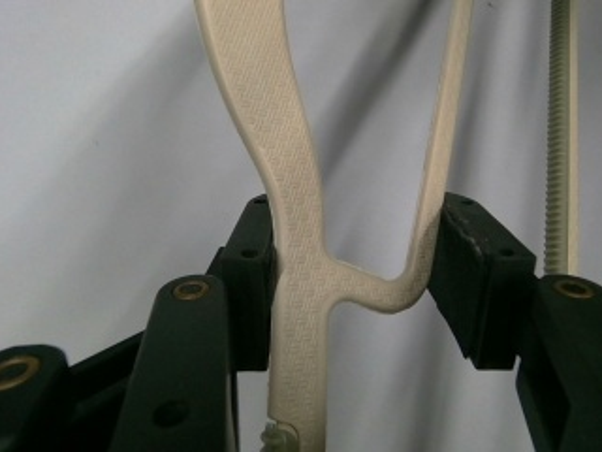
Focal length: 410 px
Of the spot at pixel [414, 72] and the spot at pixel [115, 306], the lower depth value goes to the spot at pixel [115, 306].
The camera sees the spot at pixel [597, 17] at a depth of 206 millimetres.
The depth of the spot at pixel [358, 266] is 153 millimetres.
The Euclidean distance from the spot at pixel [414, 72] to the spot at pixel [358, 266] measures 94 millimetres.
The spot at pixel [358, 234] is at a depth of 157 millimetres.
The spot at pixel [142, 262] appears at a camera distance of 144 millimetres.
